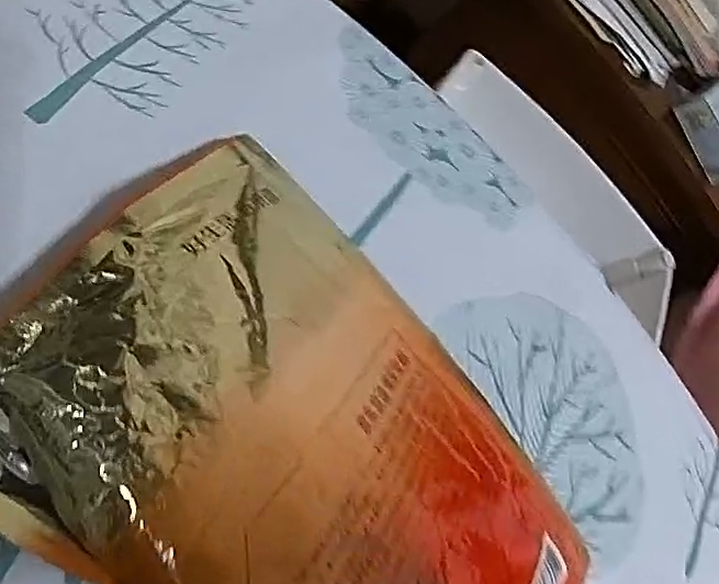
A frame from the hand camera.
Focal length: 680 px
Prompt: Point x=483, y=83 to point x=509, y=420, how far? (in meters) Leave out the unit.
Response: 0.548

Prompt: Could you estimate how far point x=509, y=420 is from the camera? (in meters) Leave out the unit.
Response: 0.164

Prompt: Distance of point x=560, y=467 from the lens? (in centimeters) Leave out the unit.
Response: 16.9

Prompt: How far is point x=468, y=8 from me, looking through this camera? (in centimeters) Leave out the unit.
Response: 73.8

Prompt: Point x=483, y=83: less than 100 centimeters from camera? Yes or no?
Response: Yes.

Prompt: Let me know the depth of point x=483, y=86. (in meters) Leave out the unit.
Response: 0.651

